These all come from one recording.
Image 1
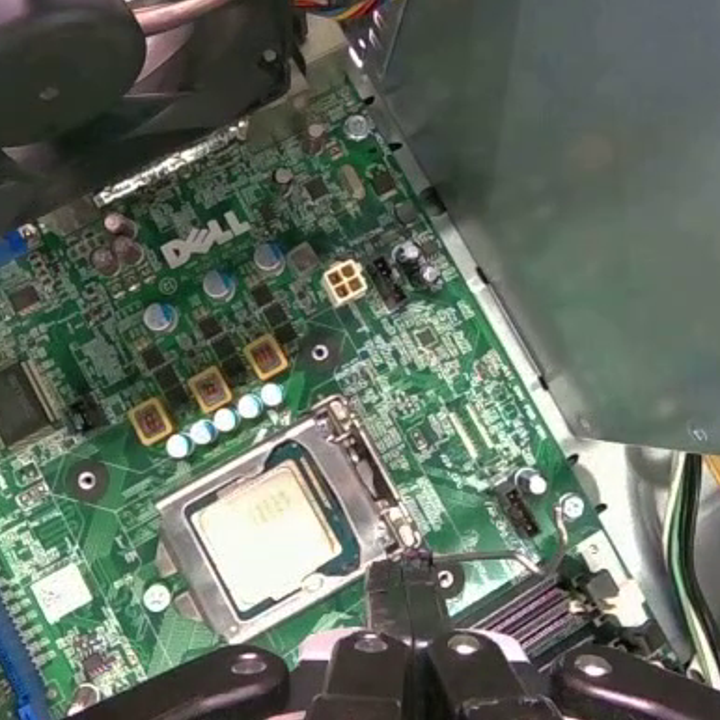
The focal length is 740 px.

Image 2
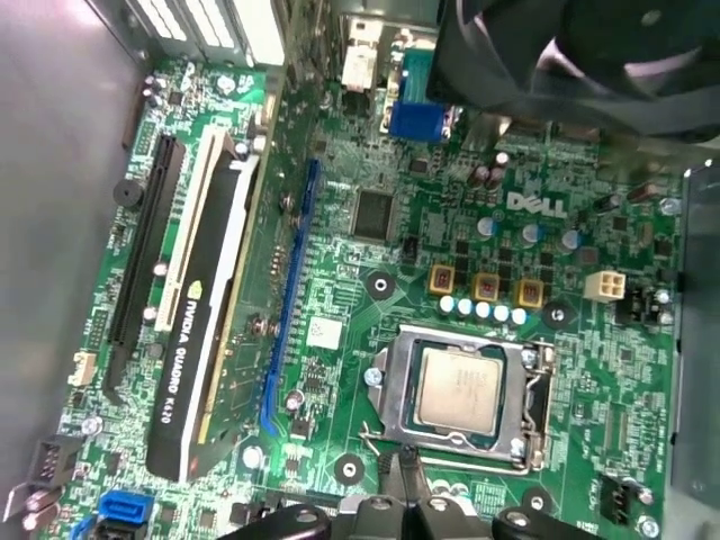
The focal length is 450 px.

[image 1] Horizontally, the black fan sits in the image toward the left.
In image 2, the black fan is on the right.
